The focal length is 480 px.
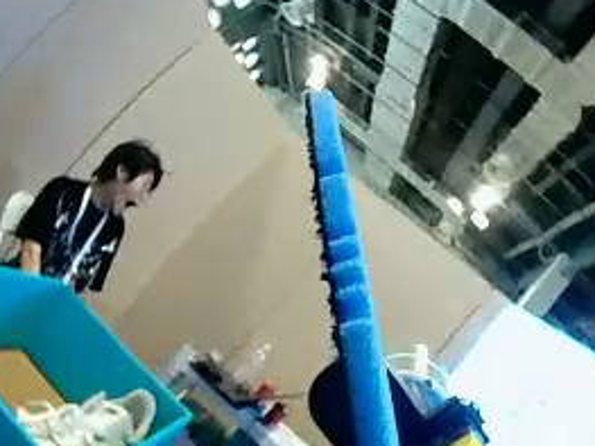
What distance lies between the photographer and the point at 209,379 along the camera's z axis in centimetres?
173.4

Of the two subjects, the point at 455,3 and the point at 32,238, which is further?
the point at 455,3

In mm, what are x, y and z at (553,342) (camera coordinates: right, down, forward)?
(1080, 480, 1776)

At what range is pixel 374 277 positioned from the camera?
7.992 feet

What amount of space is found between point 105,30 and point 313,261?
158.0 centimetres

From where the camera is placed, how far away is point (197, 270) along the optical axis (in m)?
2.65

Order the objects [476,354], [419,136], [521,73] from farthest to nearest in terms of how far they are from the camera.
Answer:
[419,136]
[521,73]
[476,354]

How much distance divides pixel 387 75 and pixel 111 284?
4848 mm

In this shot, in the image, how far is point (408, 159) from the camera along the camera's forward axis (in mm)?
7382

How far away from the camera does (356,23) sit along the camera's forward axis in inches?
243.55

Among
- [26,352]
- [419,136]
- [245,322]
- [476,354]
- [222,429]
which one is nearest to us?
[26,352]

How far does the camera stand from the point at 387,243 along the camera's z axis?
2.49 m

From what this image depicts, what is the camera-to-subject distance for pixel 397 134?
706.4 centimetres

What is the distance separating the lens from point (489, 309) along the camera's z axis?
7.353 ft

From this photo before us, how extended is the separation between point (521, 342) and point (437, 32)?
14.109ft

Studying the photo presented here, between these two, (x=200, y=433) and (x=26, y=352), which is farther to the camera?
(x=200, y=433)

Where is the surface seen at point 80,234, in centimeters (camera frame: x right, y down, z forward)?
(-78.9, -0.3, 161.8)

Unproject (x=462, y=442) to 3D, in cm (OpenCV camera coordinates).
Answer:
(8.5, 11.3, 21.9)

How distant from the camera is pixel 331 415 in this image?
0.31 meters

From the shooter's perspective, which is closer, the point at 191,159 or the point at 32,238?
the point at 32,238

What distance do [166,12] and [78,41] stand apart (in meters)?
0.44

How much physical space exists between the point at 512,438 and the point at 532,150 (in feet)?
14.44

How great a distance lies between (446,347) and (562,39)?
12.142 ft
